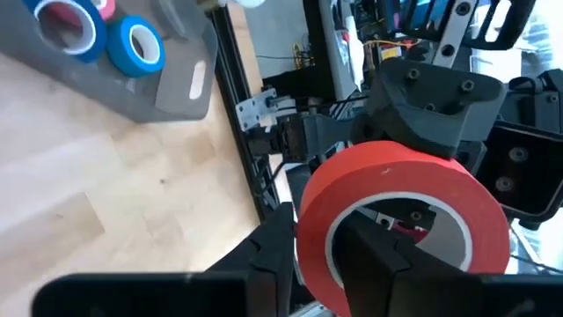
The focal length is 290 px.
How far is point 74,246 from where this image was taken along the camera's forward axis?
0.261 meters

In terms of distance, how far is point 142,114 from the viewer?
0.313 metres

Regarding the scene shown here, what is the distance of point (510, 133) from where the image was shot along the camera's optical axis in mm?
161

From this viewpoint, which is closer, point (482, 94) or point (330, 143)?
point (482, 94)

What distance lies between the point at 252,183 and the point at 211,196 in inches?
4.62

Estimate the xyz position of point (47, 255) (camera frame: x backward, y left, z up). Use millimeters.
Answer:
(-241, 202, -81)

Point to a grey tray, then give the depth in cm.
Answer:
(175, 84), 35.9 cm

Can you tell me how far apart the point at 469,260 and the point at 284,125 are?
43.7 centimetres

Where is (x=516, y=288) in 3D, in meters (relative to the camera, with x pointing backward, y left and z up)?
(-0.035, -0.029, -0.016)

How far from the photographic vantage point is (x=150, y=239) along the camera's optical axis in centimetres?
33.9

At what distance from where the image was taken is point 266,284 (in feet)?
0.160

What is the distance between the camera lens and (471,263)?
95mm

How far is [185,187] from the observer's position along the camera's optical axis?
39.9 cm

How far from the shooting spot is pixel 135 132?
33.4 centimetres

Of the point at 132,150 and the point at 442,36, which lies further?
the point at 132,150

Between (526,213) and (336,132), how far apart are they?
356 mm

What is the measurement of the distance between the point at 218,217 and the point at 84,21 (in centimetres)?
31.1

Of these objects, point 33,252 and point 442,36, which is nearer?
point 442,36
